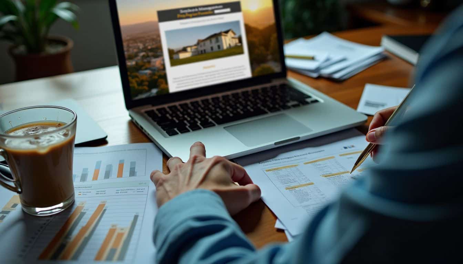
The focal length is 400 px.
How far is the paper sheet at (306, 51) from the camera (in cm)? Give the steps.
Opposite edges: (284, 54), (328, 54)
Physical size ~ 14.0 cm
Size in the image = 328 - 284 = 44 px
Depth = focal length * physical size / size in the image = 400 * 14.0 / 44 = 127.3 cm
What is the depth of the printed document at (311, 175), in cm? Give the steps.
Opposite edges: (263, 201), (360, 132)
Physical size ~ 21.4 cm
Size in the image = sqrt((360 - 263)**2 + (201 - 132)**2) = 119 px
Depth = focal length * physical size / size in the image = 400 * 21.4 / 119 = 71.9 cm
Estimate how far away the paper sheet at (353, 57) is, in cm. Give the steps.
Opposite edges: (320, 70), (383, 52)
Physical size ~ 21.8 cm
Size in the image = sqrt((383 - 320)**2 + (70 - 52)**2) = 66 px
Depth = focal length * physical size / size in the image = 400 * 21.8 / 66 = 132.1 cm
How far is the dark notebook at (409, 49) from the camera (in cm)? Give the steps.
Opposite edges: (381, 38), (430, 37)
Physical size ~ 16.0 cm
Size in the image = sqrt((430 - 381)**2 + (38 - 37)**2) = 49 px
Depth = focal length * physical size / size in the image = 400 * 16.0 / 49 = 130.6 cm
